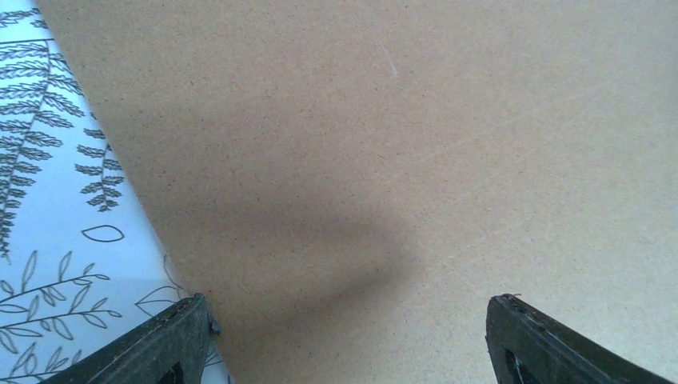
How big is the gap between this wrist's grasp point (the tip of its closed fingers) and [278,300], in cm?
2.3

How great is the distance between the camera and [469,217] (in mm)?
134

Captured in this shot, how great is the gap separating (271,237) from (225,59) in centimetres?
5.8

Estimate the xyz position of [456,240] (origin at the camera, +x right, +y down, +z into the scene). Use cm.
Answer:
(4.4, 1.9, 13.0)

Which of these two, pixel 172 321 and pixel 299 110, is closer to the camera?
pixel 172 321

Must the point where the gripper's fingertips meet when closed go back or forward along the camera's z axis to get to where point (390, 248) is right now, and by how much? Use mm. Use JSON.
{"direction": "forward", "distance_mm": 24}

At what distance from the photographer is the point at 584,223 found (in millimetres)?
156

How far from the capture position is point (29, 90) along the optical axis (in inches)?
3.53

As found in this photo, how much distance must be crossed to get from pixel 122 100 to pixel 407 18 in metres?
0.107

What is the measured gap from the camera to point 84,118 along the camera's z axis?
9.4cm

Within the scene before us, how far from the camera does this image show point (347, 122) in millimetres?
121

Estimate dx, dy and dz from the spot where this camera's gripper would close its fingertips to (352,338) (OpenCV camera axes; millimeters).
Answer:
(2, 13, 15)

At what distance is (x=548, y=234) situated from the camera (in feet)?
0.483

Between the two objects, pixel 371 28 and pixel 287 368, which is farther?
pixel 371 28

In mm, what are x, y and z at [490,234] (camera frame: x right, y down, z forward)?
(59, 17, 136)

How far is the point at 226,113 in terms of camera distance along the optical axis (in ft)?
0.352

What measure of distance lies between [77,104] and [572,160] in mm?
192

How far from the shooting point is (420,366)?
0.117 meters

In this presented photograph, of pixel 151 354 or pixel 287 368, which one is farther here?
pixel 287 368

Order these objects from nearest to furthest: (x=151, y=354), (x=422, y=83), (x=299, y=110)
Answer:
(x=151, y=354)
(x=299, y=110)
(x=422, y=83)

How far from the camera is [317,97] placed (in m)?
0.118

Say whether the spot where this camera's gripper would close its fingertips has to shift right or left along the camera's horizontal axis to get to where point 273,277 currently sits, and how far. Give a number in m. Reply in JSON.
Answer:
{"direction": "left", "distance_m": 0.022}

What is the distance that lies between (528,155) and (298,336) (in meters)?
0.121

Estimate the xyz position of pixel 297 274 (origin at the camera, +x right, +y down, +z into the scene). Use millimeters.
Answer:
(-13, 26, 108)

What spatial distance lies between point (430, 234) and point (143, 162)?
97 mm

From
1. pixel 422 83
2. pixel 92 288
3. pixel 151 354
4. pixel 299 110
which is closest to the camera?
pixel 151 354

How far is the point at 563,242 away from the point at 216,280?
0.467 ft
